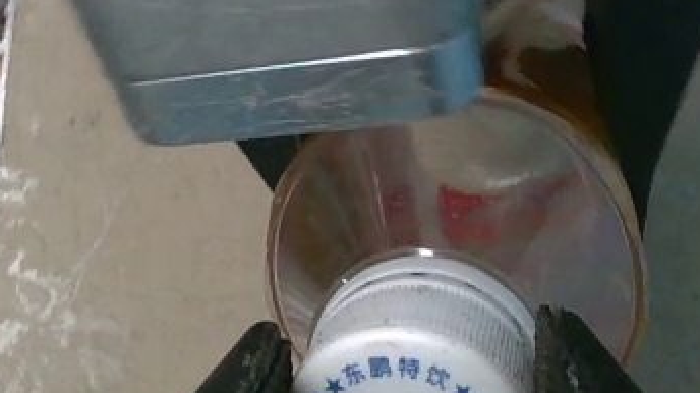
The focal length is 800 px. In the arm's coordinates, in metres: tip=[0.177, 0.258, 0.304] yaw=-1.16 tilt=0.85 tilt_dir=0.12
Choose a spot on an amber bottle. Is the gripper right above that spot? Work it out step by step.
Amber bottle: at (576, 212)
Going straight down, the gripper lands at: (218, 349)
Offset right in the image ≈ 0.032 m
Offset up in the image ≈ 0.022 m
Image right, in the arm's axes = (cos(yaw), sin(yaw)) = (cos(-1.16), sin(-1.16)) = (0.399, -0.917)
Image up, in the arm's axes = (-sin(yaw), cos(yaw)) = (0.917, 0.399)
Move = offset right × image right + offset up × image up = 0.032 × (0.399, -0.917) + 0.022 × (0.917, 0.399) = (0.033, -0.021) m
New position = tip + move = (0.177, 0.258) + (0.033, -0.021) = (0.210, 0.237) m
Length of the move = √(0.033² + (-0.021)²) = 0.039 m
Lined up (within 0.02 m)? 0.039 ≥ 0.02, so no
